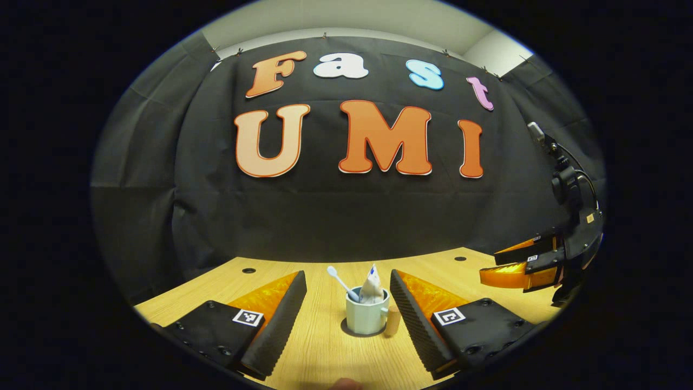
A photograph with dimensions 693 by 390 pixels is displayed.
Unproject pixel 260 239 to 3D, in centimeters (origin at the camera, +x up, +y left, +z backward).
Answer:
(-18.2, 34.9, -61.8)

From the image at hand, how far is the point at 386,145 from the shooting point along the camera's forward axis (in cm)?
60.1

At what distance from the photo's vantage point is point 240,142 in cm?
54.9

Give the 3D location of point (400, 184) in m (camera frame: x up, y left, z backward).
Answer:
(0.064, -0.204, -0.632)

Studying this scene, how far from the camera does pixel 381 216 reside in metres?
0.647

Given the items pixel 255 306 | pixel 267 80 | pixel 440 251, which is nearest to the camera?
pixel 255 306

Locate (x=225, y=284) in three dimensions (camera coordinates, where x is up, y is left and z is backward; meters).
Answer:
(-0.318, 0.402, -0.401)

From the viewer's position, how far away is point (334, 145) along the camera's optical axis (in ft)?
1.926

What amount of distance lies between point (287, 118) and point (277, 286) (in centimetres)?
63.4

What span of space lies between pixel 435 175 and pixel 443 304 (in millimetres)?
661

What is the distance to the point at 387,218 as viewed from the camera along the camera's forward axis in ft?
2.132

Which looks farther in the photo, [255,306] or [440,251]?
[440,251]

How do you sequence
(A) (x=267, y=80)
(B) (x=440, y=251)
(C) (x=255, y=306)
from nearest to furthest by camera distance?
1. (C) (x=255, y=306)
2. (A) (x=267, y=80)
3. (B) (x=440, y=251)

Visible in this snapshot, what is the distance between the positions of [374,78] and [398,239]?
31.31 inches

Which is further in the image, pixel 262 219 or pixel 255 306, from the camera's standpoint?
pixel 262 219

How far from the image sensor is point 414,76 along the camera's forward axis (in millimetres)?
579

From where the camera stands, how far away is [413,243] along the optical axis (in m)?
0.674

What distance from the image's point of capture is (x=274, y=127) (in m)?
0.558

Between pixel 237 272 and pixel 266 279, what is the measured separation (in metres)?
0.141

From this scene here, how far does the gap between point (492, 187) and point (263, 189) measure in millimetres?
1076

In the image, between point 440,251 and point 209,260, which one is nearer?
point 209,260

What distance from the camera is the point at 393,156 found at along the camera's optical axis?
609 millimetres

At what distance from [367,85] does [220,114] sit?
2.144ft
